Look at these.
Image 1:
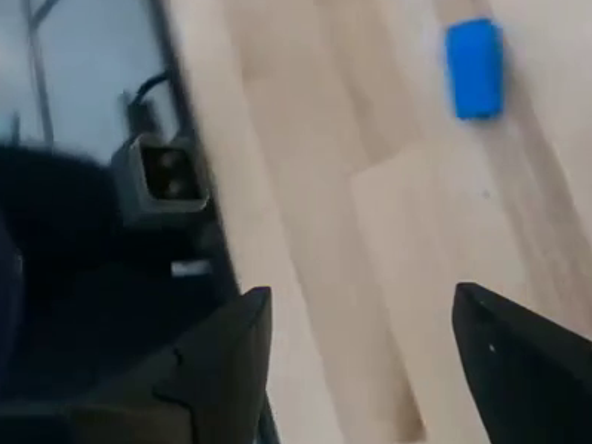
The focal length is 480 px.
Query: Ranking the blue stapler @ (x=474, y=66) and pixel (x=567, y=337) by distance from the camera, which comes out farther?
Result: blue stapler @ (x=474, y=66)
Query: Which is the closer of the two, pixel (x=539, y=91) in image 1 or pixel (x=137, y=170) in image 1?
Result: pixel (x=539, y=91) in image 1
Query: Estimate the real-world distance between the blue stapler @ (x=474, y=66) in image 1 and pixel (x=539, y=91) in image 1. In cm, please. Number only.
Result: 3.1
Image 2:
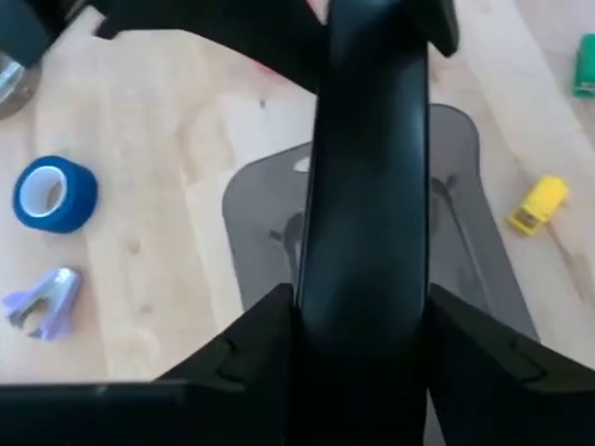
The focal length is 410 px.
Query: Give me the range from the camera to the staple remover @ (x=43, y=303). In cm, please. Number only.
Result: 32.2
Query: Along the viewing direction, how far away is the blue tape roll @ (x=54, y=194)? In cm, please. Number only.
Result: 32.9
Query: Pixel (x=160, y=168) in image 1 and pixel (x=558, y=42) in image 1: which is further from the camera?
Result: pixel (x=160, y=168) in image 1
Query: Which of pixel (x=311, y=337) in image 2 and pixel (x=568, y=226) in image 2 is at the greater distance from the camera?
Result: pixel (x=568, y=226) in image 2
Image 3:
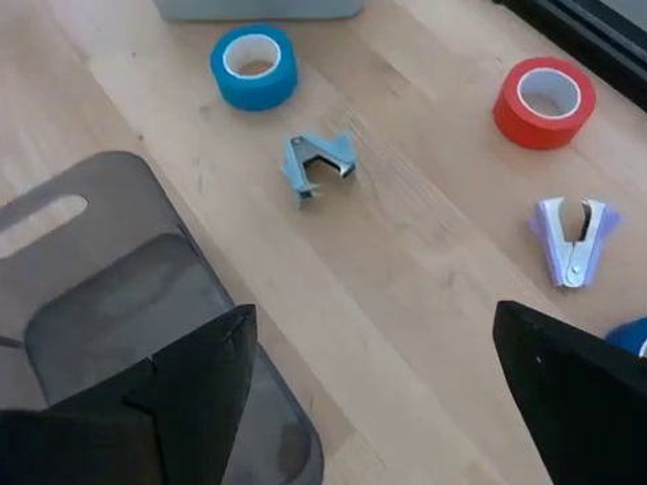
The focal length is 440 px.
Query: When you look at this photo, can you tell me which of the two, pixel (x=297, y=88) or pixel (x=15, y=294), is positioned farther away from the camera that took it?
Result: pixel (x=297, y=88)
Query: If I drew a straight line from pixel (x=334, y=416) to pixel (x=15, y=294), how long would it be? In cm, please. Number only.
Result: 20.1
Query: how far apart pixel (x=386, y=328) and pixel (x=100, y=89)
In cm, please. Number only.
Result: 29.0
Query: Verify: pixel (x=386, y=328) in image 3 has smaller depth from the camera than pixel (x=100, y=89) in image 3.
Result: Yes
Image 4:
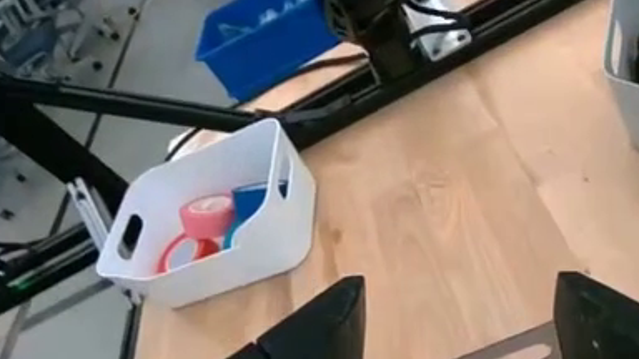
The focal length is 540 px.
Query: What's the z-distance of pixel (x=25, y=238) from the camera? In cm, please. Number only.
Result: 314.2
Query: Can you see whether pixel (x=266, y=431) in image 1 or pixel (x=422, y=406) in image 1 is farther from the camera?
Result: pixel (x=266, y=431) in image 1
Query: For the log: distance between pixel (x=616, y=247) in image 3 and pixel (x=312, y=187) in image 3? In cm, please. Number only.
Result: 19.9
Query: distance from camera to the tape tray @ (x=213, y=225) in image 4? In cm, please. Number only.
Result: 56.2
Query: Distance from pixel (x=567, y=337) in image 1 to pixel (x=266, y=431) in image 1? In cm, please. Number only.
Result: 23.5
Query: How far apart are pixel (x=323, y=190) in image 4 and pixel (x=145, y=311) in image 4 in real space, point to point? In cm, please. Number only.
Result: 23.0
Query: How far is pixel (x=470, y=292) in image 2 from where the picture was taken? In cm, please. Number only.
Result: 25.4
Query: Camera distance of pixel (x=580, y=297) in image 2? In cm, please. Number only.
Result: 23.9
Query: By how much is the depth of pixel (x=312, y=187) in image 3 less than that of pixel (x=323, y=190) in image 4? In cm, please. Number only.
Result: 29.7
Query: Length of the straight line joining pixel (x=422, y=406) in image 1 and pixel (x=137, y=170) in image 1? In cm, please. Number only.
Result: 19.3
